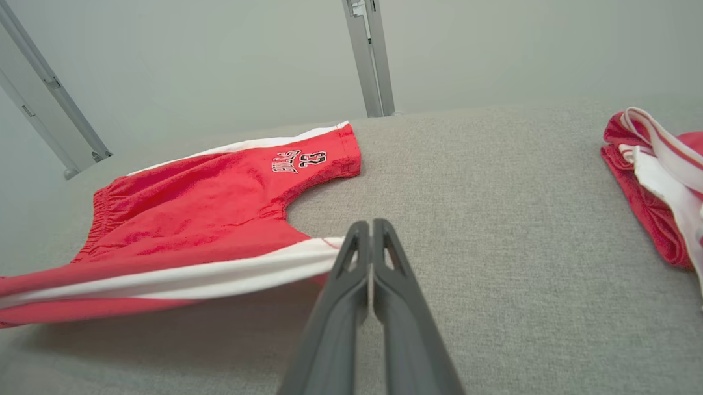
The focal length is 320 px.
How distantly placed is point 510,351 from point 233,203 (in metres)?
0.271

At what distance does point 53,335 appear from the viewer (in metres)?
0.272

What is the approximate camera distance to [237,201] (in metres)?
0.328

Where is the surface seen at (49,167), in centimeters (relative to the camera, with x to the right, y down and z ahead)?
(-93.9, -9.4, 99.3)

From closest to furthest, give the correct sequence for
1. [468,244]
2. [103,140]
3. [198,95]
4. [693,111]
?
[468,244] → [693,111] → [198,95] → [103,140]

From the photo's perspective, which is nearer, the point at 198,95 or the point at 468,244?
the point at 468,244

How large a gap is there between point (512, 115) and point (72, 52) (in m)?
1.158

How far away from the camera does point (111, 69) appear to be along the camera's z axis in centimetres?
91.9

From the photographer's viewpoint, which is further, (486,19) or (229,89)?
(229,89)

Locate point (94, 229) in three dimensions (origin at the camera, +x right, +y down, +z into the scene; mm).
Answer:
(-269, 33, 336)

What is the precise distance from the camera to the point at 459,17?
2.122ft

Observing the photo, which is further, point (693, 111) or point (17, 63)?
point (17, 63)

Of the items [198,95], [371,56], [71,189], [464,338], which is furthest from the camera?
[198,95]

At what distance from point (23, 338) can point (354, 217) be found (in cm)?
32.0

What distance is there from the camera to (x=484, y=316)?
18.9 centimetres

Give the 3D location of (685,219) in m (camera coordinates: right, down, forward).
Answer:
(0.203, 0.014, 0.182)

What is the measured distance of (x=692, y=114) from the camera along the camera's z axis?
0.316 metres

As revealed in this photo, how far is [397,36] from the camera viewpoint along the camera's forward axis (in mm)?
701

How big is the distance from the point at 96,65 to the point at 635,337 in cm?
124.5

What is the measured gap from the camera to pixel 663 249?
18.9cm

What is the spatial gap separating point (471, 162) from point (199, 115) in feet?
2.871

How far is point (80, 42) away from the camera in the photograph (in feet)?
2.880

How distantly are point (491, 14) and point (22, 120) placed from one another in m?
1.277
